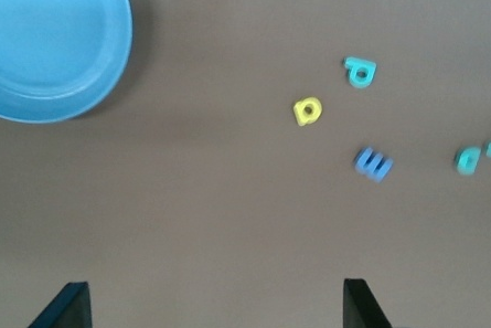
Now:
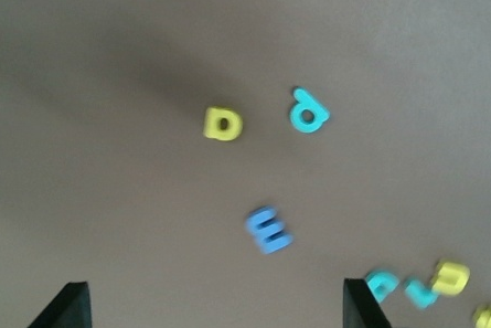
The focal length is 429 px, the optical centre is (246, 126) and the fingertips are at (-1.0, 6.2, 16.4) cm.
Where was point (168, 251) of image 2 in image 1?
[311, 216]
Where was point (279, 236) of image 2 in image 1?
[382, 163]
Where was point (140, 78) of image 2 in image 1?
[238, 110]
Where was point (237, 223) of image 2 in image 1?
[350, 171]
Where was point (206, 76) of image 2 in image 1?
[281, 84]
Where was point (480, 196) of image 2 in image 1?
out of view
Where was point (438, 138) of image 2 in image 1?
[456, 38]
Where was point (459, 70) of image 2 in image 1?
out of view
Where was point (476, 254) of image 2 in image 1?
out of view
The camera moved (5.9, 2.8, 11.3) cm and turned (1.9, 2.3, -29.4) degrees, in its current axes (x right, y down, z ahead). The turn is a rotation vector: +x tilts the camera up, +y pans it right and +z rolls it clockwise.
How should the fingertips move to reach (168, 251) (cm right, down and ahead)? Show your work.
Same point in image 1: (311, 216)
Lens distortion: small
Without the rotation = (311, 216) rotated by (-1.9, -2.3, 29.4) degrees = (238, 246)
Shift in x = 238 − 168 = 70 px
Pixels from centre = 238 − 246 = -8 px
Depth = (focal length × move right − pixels from centre × move ahead) ÷ shift = (429 × 5.9 − (-8) × 11.3) ÷ 70 = (2531.1 − (-90.4)) ÷ 70 = 2621.5 ÷ 70 = 37.5 cm
Right of the camera = (x − centre x) × depth ÷ focal length = (168 − 246) × 37.5 ÷ 429 = -6.8 cm
Down from the camera = (y − centre y) × depth ÷ focal length = (251 − 126) × 37.5 ÷ 429 = 10.9 cm
Offset = (right, down, depth) − fingertips = (-6.8, 10.9, 37.5) − (-1.0, 6.2, 16.4) = (-5.8, 4.7, 21.1) cm
Would the fingertips close on that exact spot? no
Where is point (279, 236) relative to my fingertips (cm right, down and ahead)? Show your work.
Same point in image 1: (382, 163)
Lens distortion: small
Without the rotation = (382, 163) rotated by (-1.9, -2.3, 29.4) degrees = (326, 234)
Shift in x = 326 − 279 = 47 px
Pixels from centre = 326 − 246 = 80 px
Depth = (focal length × move right − pixels from centre × move ahead) ÷ shift = (429 × 5.9 − 80 × 11.3) ÷ 47 = (2531.1 − 904) ÷ 47 = 1627.1 ÷ 47 = 34.6 cm
Right of the camera = (x − centre x) × depth ÷ focal length = (279 − 246) × 34.6 ÷ 429 = 2.7 cm
Down from the camera = (y − centre y) × depth ÷ focal length = (236 − 126) × 34.6 ÷ 429 = 8.9 cm
Offset = (right, down, depth) − fingertips = (2.7, 8.9, 34.6) − (-1.0, 6.2, 16.4) = (3.7, 2.7, 18.2) cm
Would the fingertips close on that exact spot? no
